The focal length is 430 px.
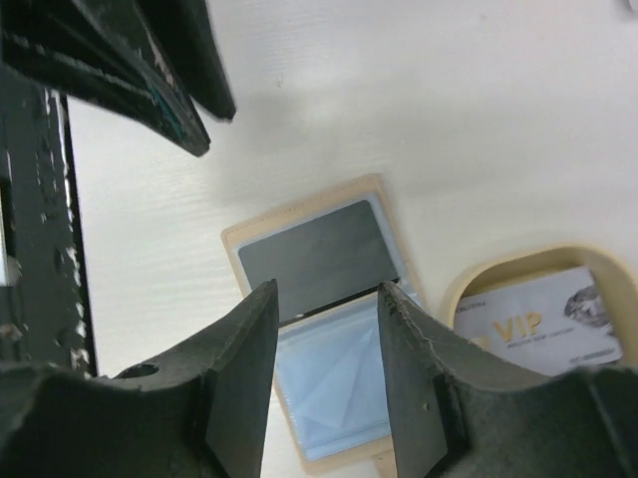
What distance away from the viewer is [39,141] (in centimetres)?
29.0

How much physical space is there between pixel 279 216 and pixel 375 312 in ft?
0.277

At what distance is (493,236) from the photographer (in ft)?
0.856

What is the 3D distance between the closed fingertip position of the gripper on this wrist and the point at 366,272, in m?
0.119

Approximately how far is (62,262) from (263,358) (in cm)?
23.8

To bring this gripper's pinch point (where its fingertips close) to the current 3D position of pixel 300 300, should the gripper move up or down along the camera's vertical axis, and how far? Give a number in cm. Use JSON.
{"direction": "down", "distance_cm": 2.1}

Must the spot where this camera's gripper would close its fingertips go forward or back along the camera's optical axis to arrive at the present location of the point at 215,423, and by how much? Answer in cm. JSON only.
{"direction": "back", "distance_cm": 8.8}

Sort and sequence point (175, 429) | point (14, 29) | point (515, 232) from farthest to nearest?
1. point (515, 232)
2. point (14, 29)
3. point (175, 429)

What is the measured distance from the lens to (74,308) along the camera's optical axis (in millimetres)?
280

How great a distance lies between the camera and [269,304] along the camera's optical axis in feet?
0.391

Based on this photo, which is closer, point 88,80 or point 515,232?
point 88,80

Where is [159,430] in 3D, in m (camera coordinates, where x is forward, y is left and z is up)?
(0.050, 0.018, -0.022)

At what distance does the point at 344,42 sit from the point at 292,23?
3.7 cm

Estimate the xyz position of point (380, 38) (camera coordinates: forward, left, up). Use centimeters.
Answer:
(27.7, -4.0, 13.0)

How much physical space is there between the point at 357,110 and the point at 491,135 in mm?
86

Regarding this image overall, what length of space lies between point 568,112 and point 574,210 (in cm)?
6.2

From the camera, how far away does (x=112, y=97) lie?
175mm

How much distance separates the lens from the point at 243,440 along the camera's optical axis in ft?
0.264

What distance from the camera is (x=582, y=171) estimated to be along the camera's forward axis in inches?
10.22

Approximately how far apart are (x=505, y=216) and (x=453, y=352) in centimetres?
20.1

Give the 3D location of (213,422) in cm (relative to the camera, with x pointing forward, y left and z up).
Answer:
(6.1, 1.5, -2.6)

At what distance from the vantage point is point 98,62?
0.526 ft

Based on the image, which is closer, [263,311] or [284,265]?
[263,311]

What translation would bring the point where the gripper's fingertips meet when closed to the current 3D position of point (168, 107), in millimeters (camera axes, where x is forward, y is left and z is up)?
(17, 60, 68)

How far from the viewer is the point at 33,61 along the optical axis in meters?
0.161

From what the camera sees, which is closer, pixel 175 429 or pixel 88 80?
pixel 175 429

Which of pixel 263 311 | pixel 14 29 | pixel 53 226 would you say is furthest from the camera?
pixel 53 226
